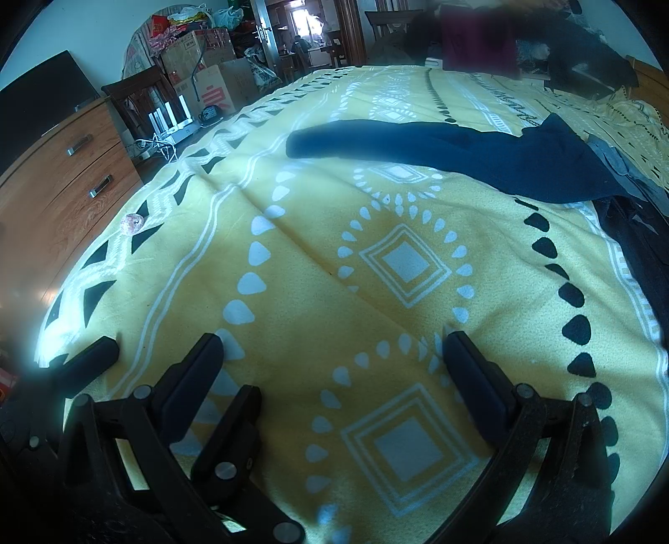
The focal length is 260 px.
### How far away does the surface at column 162, row 136 sit from the point where this was shot?
[A] 99.1 cm [B] 53.0 cm
A

### How far away does the surface at column 200, row 129 sit from the point where this was shot?
[A] 116.4 cm [B] 33.2 cm [C] 62.2 cm [D] 217.9 cm
A

### How far away does the surface at column 266, row 78 sit from the point where this was shot?
[A] 79.6 cm [B] 156.3 cm [C] 40.5 cm [D] 20.6 cm
B

### How far away does the surface at column 182, row 147 sit from the point where this was shot?
[A] 53.0 cm [B] 196.6 cm [C] 102.1 cm
C

### How far away does the surface at column 141, row 127 sit from the point where this was shot?
[A] 55.8 cm [B] 91.2 cm [C] 20.9 cm [D] 34.2 cm
B

